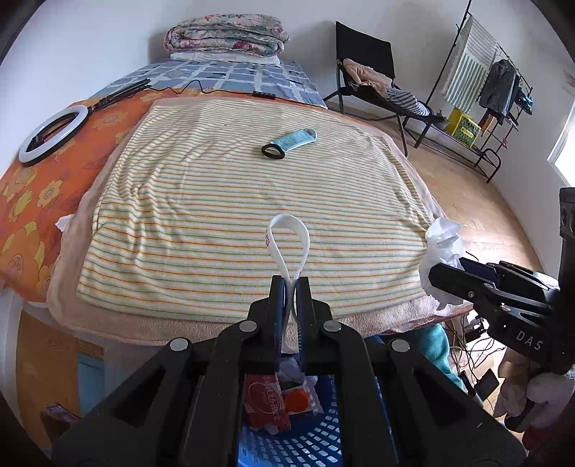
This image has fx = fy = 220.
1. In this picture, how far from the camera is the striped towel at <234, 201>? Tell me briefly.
26.4 centimetres or so.
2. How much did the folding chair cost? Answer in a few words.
Can't tell from the photo.
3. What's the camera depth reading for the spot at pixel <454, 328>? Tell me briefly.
It's roughly 53.0 centimetres from the lens.
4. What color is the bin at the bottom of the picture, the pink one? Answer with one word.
Blue
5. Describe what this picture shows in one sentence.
A bedroom seen from above black gripper jaws, with a striped cloth spread over a bed, a blue bin below it holding some items, and a chair and a rack of clothes in the background.
